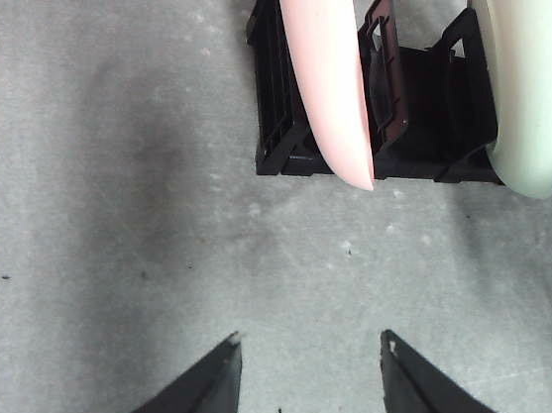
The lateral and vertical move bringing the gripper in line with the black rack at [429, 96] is 0.099 meters to the right and 0.050 meters up.
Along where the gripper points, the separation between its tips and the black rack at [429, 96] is 0.301 meters.
